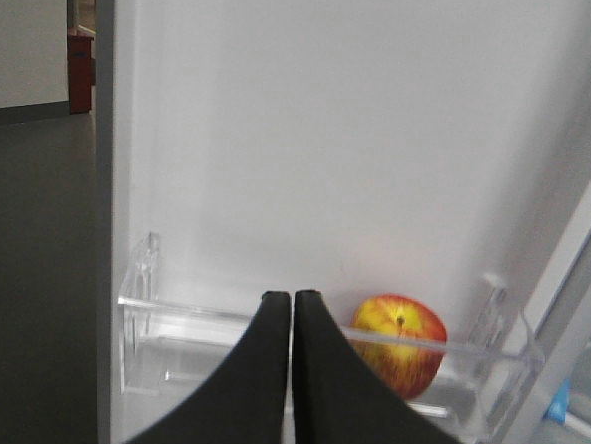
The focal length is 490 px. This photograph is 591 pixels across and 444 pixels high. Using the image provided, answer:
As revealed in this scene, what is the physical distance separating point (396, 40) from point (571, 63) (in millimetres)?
115

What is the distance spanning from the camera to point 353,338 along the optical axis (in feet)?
1.124

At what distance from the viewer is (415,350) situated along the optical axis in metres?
0.341

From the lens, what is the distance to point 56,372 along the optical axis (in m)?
1.641

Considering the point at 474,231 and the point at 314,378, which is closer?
the point at 314,378

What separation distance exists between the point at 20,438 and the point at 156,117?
1462 millimetres

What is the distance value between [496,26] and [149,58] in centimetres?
21.9

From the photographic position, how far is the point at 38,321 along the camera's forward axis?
182.7 centimetres

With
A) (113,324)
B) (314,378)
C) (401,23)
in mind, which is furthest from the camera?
(113,324)

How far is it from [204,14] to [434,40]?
146 mm

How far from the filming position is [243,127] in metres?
0.333

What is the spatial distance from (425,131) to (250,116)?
121 millimetres

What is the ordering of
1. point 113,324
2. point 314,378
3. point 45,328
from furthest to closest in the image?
point 45,328
point 113,324
point 314,378

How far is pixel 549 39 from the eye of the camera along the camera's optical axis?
1.020 feet

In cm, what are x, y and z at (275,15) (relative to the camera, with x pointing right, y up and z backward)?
(-1.3, 12.9, -30.2)

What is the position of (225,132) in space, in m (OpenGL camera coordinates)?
(-0.048, 0.061, -0.334)

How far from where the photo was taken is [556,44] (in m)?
0.313

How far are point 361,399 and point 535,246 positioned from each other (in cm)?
35.1

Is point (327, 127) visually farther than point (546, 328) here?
No

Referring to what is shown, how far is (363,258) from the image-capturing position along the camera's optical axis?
15.06 inches

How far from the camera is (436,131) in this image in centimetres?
33.8

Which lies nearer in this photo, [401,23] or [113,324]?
[401,23]

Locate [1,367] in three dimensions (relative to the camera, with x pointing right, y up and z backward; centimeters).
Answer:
(-95.5, -47.2, -162.4)
